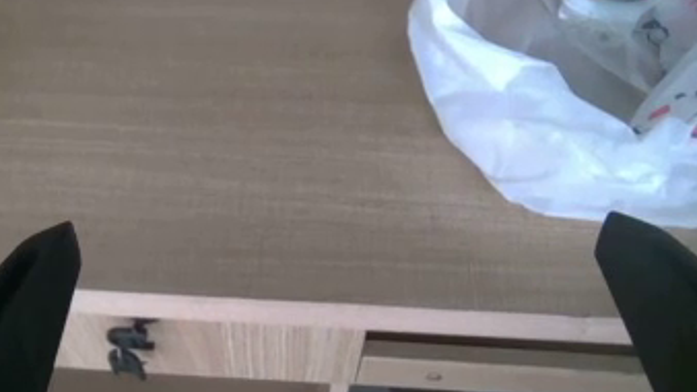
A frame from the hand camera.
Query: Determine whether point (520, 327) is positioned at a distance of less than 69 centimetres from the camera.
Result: Yes.
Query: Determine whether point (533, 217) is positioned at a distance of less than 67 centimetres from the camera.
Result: Yes.
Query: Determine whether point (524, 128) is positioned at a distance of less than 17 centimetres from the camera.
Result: No.
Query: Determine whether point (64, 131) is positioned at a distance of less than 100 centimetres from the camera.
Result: Yes.
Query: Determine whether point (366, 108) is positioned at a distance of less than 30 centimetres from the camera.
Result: No.
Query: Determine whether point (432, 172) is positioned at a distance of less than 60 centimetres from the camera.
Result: Yes.
